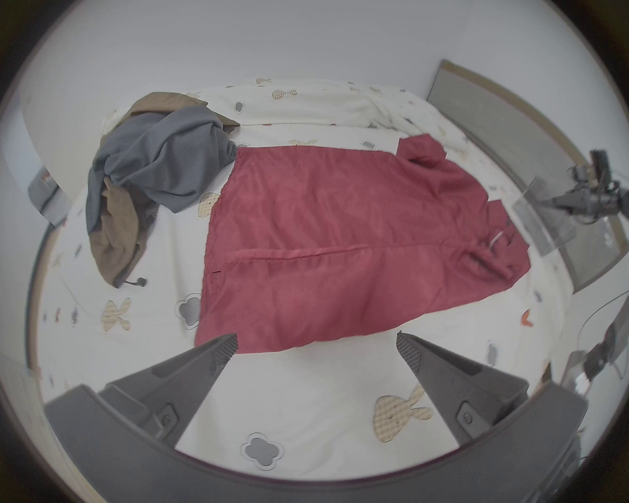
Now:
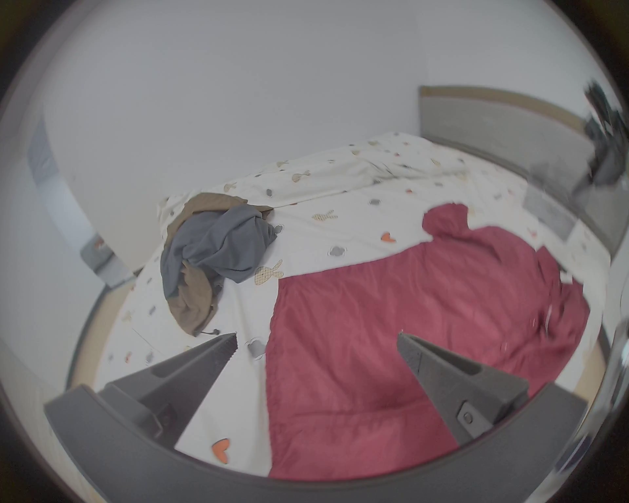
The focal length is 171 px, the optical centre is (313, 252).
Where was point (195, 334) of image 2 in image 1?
[116, 284]
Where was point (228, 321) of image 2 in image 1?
[157, 267]
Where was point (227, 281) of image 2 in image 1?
[162, 210]
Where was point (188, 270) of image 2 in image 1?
[110, 192]
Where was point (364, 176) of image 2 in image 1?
[361, 114]
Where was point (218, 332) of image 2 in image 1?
[143, 282]
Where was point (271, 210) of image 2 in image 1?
[237, 126]
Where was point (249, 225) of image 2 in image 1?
[201, 132]
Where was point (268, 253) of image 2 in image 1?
[222, 177]
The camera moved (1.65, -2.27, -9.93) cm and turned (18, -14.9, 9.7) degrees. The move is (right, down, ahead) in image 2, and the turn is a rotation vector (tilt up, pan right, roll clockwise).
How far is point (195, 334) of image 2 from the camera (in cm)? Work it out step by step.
Same point in image 1: (116, 284)
Lens distortion: too large to triangulate
Depth ≈ 30.5 cm
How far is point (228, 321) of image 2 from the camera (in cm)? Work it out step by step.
Same point in image 1: (157, 267)
Lens distortion: too large to triangulate
Depth ≈ 32.2 cm
